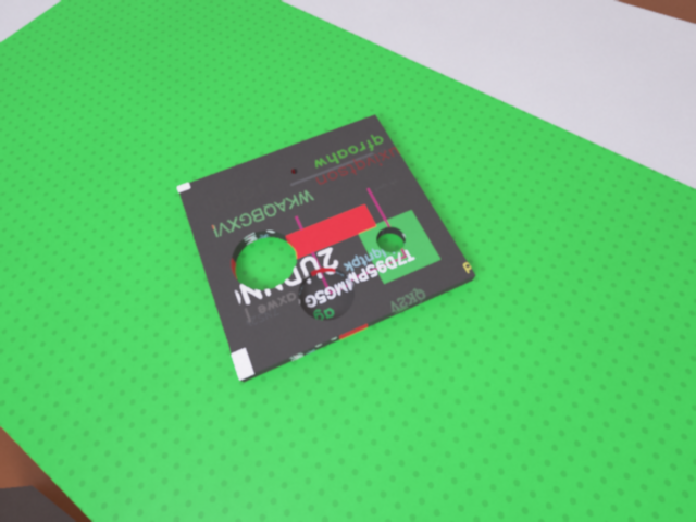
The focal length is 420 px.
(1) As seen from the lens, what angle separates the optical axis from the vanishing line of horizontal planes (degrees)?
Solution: 65°
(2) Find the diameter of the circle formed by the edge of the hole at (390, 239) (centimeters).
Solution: 1.9cm
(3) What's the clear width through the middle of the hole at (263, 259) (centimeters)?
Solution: 4.3cm
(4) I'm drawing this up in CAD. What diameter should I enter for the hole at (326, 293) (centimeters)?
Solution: 3.5cm
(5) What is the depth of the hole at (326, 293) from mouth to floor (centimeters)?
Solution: 0.7cm
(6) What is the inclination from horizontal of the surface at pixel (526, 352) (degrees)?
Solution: 0°
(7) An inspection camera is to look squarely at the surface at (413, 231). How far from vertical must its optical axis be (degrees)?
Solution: 0°
